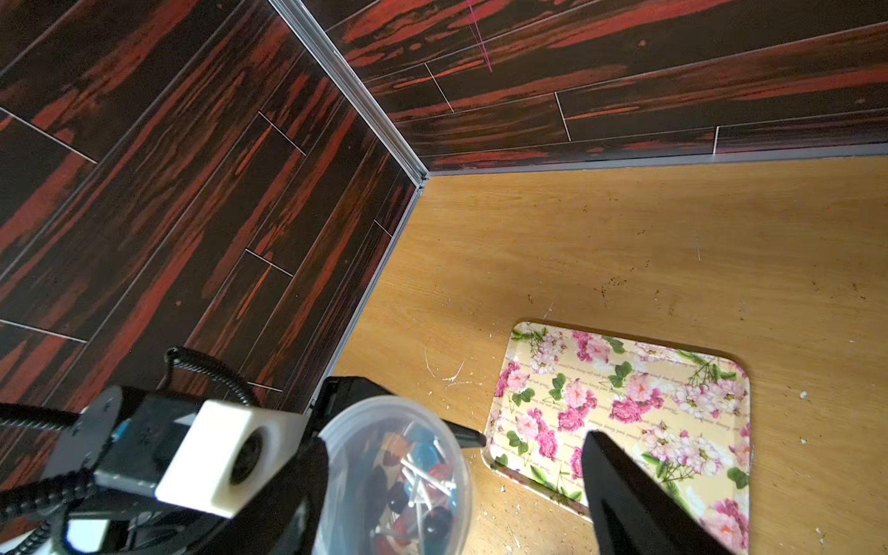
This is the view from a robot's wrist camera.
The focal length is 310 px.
axial distance tip to the floral tray at (x=667, y=399)	21.9 cm
L/R offset to the floral tray at (x=667, y=399)	Right: 26.7 cm
